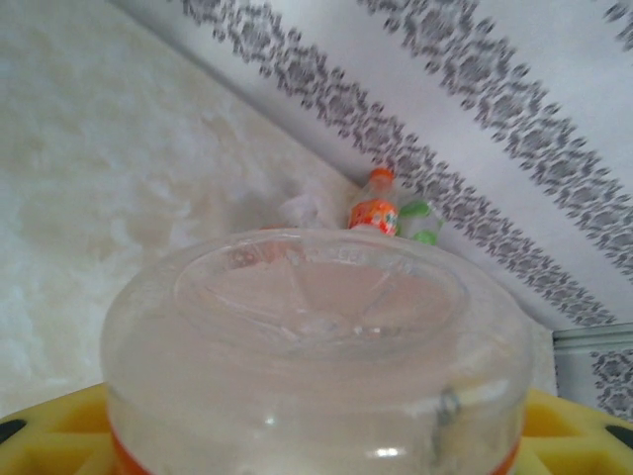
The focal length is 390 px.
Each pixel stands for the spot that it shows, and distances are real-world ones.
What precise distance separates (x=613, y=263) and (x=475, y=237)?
0.684 feet

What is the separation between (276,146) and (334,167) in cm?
9.8

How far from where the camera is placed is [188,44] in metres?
0.423

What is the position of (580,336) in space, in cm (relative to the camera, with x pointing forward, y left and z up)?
(77.0, -54.1, -19.2)

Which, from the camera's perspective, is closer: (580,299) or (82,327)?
(82,327)

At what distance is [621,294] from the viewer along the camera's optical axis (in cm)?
64.5

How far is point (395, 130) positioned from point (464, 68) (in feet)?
0.338

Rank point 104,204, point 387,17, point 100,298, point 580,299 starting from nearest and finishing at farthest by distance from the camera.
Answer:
point 100,298, point 104,204, point 387,17, point 580,299

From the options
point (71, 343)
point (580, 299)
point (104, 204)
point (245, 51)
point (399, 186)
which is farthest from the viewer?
point (580, 299)

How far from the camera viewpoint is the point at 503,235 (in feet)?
1.913

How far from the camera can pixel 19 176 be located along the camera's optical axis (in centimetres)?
29.5

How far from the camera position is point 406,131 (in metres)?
0.460

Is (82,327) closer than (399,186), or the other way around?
(82,327)

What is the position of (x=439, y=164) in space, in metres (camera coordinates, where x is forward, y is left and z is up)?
(0.493, -0.165, 0.096)

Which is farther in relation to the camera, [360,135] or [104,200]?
[360,135]

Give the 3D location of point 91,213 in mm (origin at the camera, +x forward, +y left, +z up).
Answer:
(319, 180, 23)

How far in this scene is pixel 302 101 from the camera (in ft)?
1.497

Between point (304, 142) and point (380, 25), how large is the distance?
17.5 cm

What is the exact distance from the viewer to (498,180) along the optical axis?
494mm

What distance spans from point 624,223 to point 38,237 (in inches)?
25.87

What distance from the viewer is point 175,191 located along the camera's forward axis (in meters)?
0.370

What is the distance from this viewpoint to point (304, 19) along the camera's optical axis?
0.373 meters

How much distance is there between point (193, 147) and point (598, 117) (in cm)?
41.4
